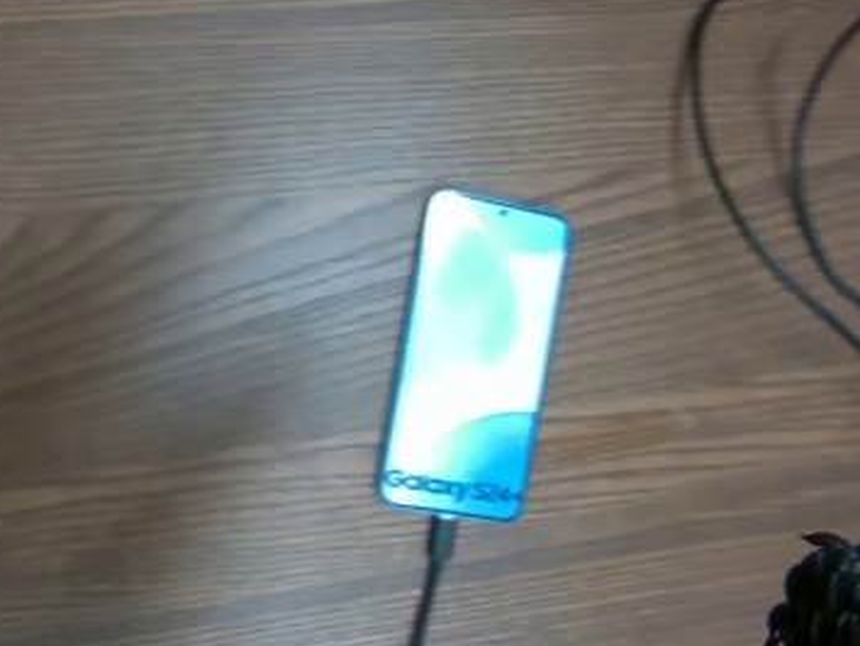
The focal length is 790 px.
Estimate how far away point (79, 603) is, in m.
0.370
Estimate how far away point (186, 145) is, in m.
0.377
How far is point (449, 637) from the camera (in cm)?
40.4
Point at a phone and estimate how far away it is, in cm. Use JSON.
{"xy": [490, 240], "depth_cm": 39.6}
